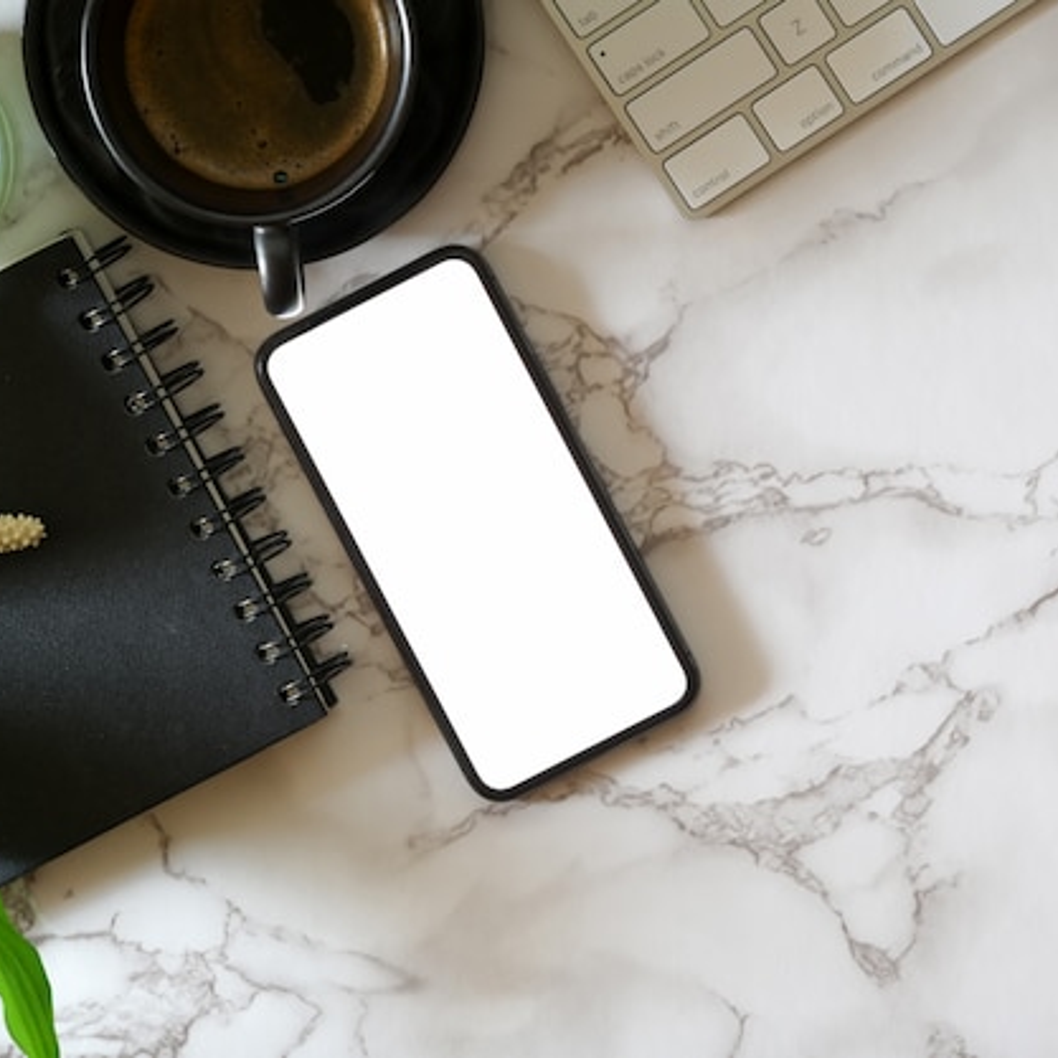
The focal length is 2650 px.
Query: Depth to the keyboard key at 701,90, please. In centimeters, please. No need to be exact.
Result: 75 cm.
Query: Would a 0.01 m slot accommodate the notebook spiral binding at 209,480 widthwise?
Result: No.
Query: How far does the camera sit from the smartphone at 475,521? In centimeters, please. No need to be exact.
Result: 76 cm.
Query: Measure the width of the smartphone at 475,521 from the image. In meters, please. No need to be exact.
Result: 0.07 m.
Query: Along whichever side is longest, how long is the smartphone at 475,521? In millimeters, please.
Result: 147 mm.
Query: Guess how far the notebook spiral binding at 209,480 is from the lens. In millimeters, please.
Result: 753 mm.
